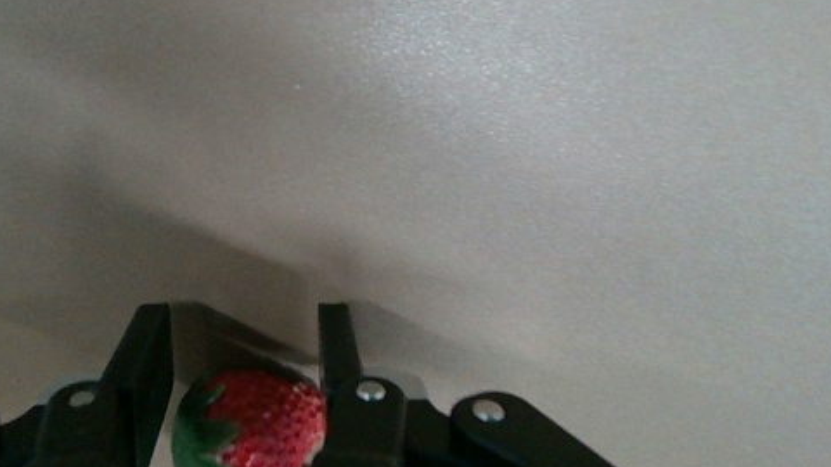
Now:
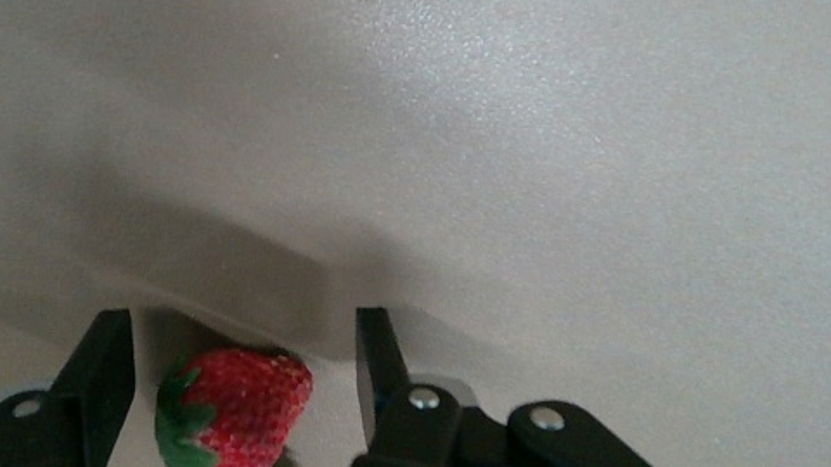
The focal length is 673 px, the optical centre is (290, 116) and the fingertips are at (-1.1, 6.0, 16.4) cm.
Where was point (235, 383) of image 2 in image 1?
[258, 404]
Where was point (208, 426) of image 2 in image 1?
[230, 443]
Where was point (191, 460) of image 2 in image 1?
out of view
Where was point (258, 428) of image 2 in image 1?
[278, 451]
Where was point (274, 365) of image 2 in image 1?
[295, 391]
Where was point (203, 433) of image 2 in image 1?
[225, 450]
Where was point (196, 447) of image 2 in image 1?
[216, 463]
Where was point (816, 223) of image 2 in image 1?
out of view
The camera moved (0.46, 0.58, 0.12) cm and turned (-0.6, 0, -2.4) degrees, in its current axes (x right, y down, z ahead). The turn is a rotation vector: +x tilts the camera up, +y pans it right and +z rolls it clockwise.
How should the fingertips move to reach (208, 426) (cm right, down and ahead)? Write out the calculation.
Match in image 1: (230, 443)
Lens distortion: small
Corrected for the turn = (230, 443) rotated by (0.6, 0, 2.4) degrees = (217, 432)
Disparity in x = 217 − 208 = 9 px, too small to triangulate
Depth by eye ≈ 14.9 cm
Right of the camera = (x − centre x) × depth ÷ focal length = (208 − 290) × 14.9 ÷ 673 = -1.8 cm
Down from the camera = (y − centre y) × depth ÷ focal length = (426 − 116) × 14.9 ÷ 673 = 6.9 cm
Offset = (right, down, depth) − fingertips = (-1.8, 6.9, 14.9) − (-1.1, 6.0, 16.4) = (-0.7, 0.9, -1.5) cm
Between the fingers? yes
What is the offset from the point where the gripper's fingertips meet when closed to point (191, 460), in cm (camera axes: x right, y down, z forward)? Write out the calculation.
Match in image 1: out of view, so can't triangulate
Depth by eye ≈ 15.0 cm
Right of the camera = (x − centre x) × depth ÷ focal length = (191 − 290) × 15.0 ÷ 673 = -2.2 cm
Down from the camera = (y − centre y) × depth ÷ focal length = (460 − 116) × 15.0 ÷ 673 = 7.7 cm
Offset = (right, down, depth) − fingertips = (-2.2, 7.7, 15.0) − (-1.1, 6.0, 16.4) = (-1.1, 1.7, -1.4) cm
Between the fingers? maybe
